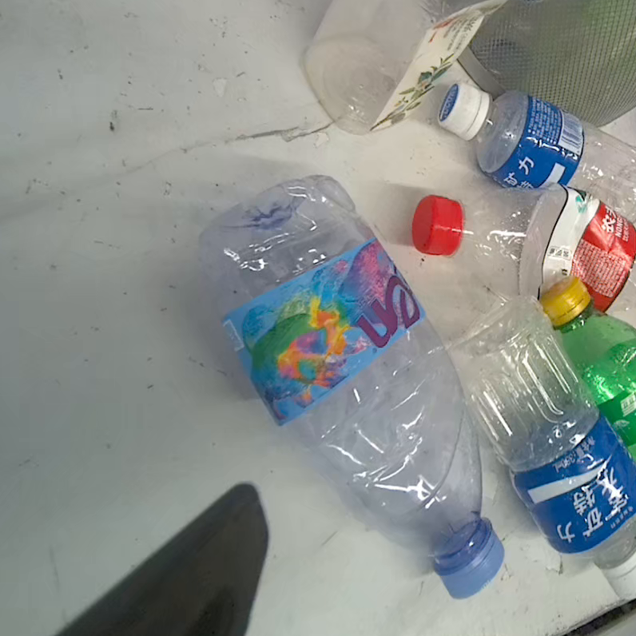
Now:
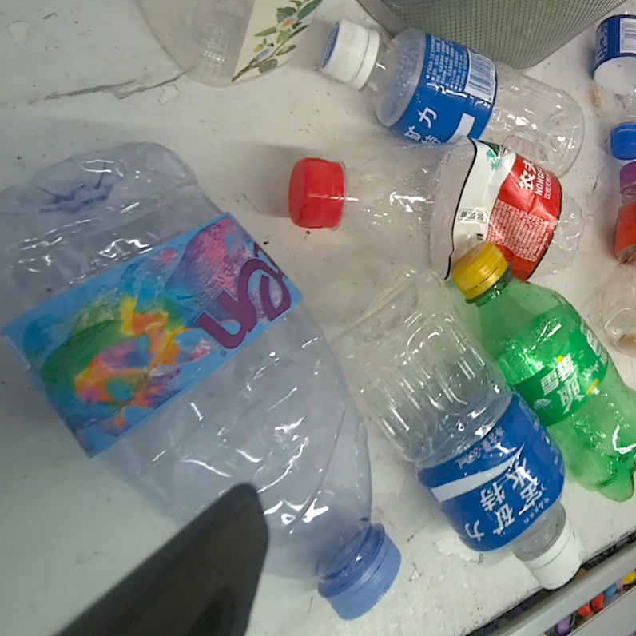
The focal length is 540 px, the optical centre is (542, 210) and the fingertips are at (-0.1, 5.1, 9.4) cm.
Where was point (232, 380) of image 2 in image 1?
[380, 374]
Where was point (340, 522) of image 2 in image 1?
[446, 516]
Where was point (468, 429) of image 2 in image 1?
[564, 436]
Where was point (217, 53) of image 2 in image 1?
[359, 107]
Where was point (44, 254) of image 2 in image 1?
[260, 257]
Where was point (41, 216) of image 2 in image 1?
[244, 230]
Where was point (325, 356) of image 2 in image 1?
[445, 364]
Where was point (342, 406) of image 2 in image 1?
[459, 407]
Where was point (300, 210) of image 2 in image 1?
[424, 239]
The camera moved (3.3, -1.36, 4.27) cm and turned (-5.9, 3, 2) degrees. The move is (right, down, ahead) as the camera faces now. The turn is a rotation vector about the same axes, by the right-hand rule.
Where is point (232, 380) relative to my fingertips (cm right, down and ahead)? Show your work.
In image 1: (380, 374)
Lens distortion: small
Without the rotation = (380, 374) rotated by (5.9, -3, -2) degrees = (358, 323)
Parallax in x = 358 - 232 = 126 px
Pixels from centre = 358 - 542 = -184 px
Depth = (focal length * move right - pixels from centre * move ahead) / parallax = (540 * 3.3 - (-184) * 4.27) / 126 = (1782 - (-785.68)) / 126 = 2567.68 / 126 = 20.4 cm
Right of the camera: about -11.7 cm
Down from the camera: about 6.0 cm
Offset = (right, down, depth) - fingertips = (-11.7, 6.0, 20.4) - (-0.1, 5.1, 9.4) = (-11.6, 0.9, 11.0) cm
If I closed now, would that point be between the fingertips? no
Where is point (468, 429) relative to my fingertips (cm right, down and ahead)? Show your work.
In image 1: (564, 436)
Lens distortion: small
Without the rotation = (564, 436) rotated by (5.9, -3, -2) degrees = (542, 373)
Parallax in x = 542 - 468 = 74 px
Pixels from centre = 542 - 542 = 0 px
Depth = (focal length * move right - pixels from centre * move ahead) / parallax = (540 * 3.3 - 0 * 4.27) / 74 = (1782 - 0) / 74 = 1782 / 74 = 24.1 cm
Right of the camera: about -3.3 cm
Down from the camera: about 9.1 cm
Offset = (right, down, depth) - fingertips = (-3.3, 9.1, 24.1) - (-0.1, 5.1, 9.4) = (-3.2, 4.0, 14.7) cm
If I closed now, would that point be between the fingertips? no
